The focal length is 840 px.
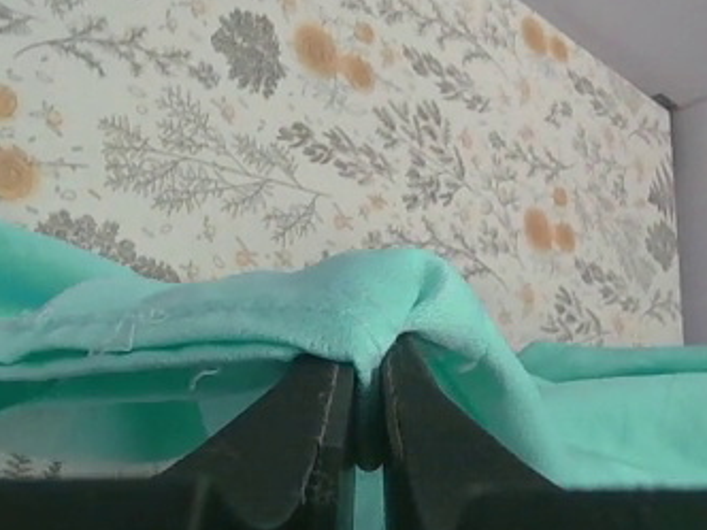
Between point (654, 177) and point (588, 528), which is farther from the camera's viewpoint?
point (654, 177)

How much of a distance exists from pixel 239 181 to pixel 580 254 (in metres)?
0.37

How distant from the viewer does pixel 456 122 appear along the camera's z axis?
2.256ft

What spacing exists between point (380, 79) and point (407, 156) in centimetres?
6.3

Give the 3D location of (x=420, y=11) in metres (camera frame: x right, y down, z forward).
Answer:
(0.056, -0.211, 0.689)

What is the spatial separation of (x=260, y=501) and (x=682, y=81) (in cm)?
97.1

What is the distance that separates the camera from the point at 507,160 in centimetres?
72.5

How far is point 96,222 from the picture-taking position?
459 mm

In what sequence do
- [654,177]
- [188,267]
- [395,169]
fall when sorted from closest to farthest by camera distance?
[188,267] < [395,169] < [654,177]

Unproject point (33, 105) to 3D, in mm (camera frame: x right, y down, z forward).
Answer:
(-172, -86, 449)

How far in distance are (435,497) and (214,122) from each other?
0.47 m

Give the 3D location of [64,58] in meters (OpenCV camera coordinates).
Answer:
(-0.162, -0.116, 0.467)

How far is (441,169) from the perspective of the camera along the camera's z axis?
663mm

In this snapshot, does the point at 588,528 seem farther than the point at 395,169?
No

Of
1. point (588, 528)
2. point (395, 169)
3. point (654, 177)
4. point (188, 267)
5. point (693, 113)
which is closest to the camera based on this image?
point (588, 528)

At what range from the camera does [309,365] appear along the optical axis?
118 mm

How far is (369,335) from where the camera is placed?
12.9 cm

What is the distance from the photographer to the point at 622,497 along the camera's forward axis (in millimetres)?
33

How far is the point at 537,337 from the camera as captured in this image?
0.70 metres

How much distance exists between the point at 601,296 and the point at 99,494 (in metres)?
0.78

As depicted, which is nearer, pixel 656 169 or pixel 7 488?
pixel 7 488

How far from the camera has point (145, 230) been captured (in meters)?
0.48

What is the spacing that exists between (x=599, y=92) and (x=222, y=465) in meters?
0.84
